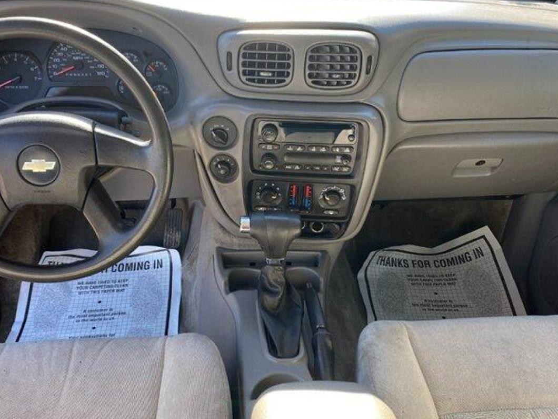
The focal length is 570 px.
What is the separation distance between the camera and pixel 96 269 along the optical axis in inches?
40.5

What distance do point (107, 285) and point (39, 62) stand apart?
0.69 metres

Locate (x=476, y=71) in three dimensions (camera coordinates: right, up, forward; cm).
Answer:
(43, 30, 127)

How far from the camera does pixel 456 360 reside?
109cm

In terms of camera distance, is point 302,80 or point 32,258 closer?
point 302,80

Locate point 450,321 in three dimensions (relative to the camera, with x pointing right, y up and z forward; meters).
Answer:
(0.35, -0.23, 1.19)

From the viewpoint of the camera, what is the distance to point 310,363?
4.22ft

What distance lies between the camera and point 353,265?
196 cm

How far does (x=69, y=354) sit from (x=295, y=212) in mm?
618

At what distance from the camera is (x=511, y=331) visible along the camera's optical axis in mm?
1178

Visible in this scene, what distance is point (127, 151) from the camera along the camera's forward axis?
3.29ft

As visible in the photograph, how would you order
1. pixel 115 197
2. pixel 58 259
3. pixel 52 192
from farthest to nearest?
pixel 58 259 → pixel 115 197 → pixel 52 192

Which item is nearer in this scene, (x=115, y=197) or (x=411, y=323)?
(x=411, y=323)

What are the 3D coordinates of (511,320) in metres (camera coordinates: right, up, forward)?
(0.49, -0.23, 1.21)

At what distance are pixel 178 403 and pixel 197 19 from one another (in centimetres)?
76

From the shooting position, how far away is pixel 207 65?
1.20m

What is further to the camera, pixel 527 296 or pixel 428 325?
pixel 527 296

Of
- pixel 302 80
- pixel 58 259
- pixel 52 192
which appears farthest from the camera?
pixel 58 259

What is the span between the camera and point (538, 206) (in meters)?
1.85

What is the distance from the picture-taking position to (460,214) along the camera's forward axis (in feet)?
6.62

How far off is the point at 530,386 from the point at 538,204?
0.93m

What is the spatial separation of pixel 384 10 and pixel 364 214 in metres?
0.48

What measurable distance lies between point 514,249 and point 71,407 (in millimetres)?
1507
